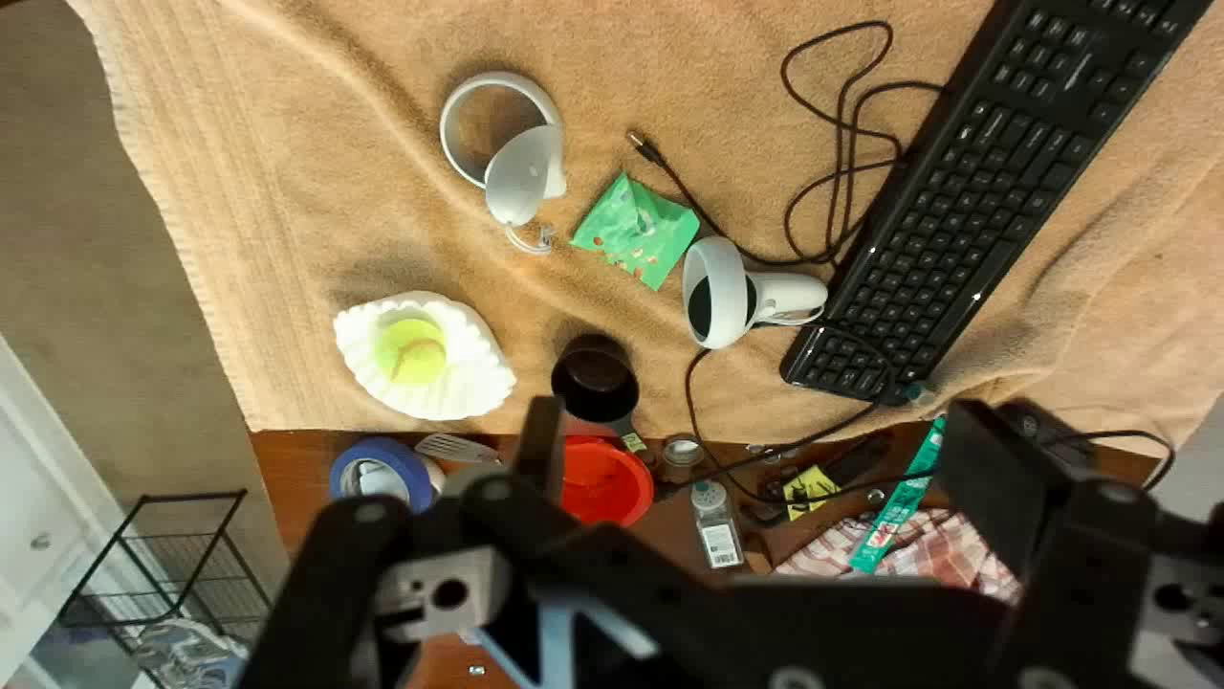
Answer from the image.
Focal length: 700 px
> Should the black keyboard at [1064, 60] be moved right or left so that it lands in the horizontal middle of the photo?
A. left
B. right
A. left
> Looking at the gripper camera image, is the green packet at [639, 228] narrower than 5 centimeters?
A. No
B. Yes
A. No
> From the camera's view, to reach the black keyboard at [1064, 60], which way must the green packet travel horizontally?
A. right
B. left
A. right
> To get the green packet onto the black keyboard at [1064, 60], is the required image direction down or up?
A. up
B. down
A. up
